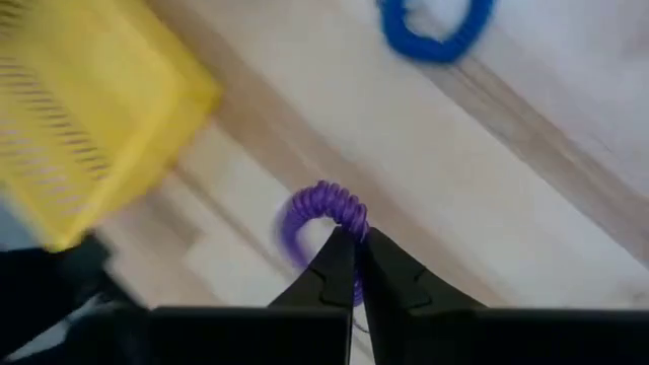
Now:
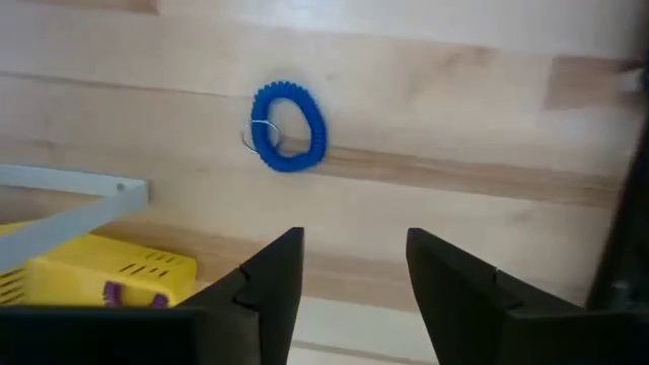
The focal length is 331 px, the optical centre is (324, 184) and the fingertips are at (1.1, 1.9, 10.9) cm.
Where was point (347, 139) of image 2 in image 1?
[498, 60]
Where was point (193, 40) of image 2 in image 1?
out of view
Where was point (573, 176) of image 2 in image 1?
out of view
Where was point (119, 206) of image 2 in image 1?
out of view
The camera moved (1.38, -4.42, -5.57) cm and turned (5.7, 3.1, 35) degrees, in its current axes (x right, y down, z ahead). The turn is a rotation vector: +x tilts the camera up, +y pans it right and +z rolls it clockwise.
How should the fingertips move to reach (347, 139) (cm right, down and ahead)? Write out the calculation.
Match in image 1: (498, 60)
Lens distortion: small
Corrected for the turn = (498, 60) rotated by (-5.7, -3.1, -35) degrees = (384, 30)
Shift in y = 30 - 139 = -109 px
Pixels from centre = 30 - 184 = -154 px
Depth = (focal length · move down - pixels from centre · move ahead) / shift = (331 · (-4.42) - (-154) · (-5.57)) / (-109) = (-1463.02 - 857.78) / (-109) = -2320.8 / (-109) = 21.3 cm
Right of the camera = (x - centre x) · depth / focal length = (347 - 324) · 21.3 / 331 = 1.5 cm
Down from the camera = (y - centre y) · depth / focal length = (139 - 184) · 21.3 / 331 = -2.9 cm
Offset = (right, down, depth) - fingertips = (1.5, -2.9, 21.3) - (1.1, 1.9, 10.9) = (0.4, -4.8, 10.4) cm
Between the fingers? no
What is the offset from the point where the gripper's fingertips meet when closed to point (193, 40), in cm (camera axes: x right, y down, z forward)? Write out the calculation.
Match in image 1: out of view, so can't triangulate
Depth ≈ 20.3 cm
Right of the camera = (x - centre x) · depth / focal length = (193 - 324) · 20.3 / 331 = -8.0 cm
Down from the camera = (y - centre y) · depth / focal length = (40 - 184) · 20.3 / 331 = -8.8 cm
Offset = (right, down, depth) - fingertips = (-8.0, -8.8, 20.3) - (1.1, 1.9, 10.9) = (-9.1, -10.7, 9.4) cm
Between the fingers? no
